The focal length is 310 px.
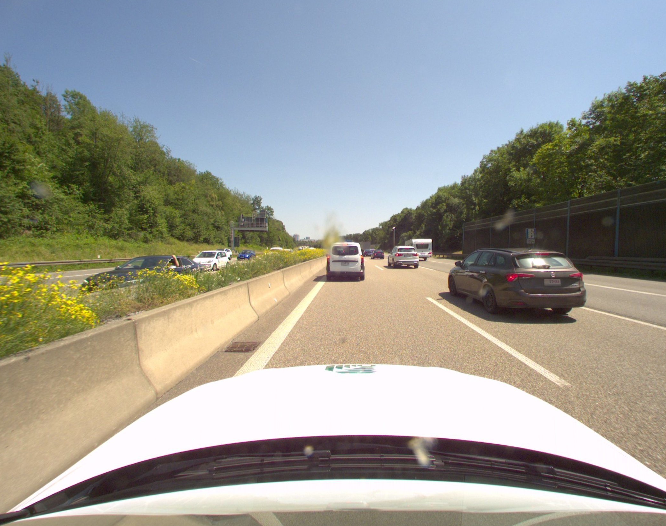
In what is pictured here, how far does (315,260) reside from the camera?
1991 cm

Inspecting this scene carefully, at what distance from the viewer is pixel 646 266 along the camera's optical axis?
14.2 metres

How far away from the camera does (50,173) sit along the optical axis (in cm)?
3852

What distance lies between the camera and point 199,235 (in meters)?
65.8

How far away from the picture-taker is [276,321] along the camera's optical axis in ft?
21.7

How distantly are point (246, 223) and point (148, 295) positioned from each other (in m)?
70.4

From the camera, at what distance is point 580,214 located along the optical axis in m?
19.9

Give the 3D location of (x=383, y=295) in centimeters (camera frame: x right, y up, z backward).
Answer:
(163, -102, -990)

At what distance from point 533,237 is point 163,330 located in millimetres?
28153

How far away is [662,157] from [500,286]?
21456 mm

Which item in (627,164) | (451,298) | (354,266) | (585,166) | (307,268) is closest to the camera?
(451,298)

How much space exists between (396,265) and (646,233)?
13785mm

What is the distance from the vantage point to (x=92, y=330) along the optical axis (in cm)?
285

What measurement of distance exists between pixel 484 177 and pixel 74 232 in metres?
52.5

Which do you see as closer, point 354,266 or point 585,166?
point 354,266

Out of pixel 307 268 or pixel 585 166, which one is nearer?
pixel 307 268

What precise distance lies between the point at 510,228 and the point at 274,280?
91.3ft

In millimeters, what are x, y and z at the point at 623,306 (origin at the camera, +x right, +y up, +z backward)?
(7230, -1075, -7439)

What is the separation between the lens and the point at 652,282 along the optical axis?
1228 cm

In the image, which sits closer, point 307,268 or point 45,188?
point 307,268

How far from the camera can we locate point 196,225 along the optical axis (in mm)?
64785

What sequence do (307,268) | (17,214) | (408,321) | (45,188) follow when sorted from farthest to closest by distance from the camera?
(45,188), (17,214), (307,268), (408,321)

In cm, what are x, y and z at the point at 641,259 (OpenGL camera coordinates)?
(1526, 18, -1463)
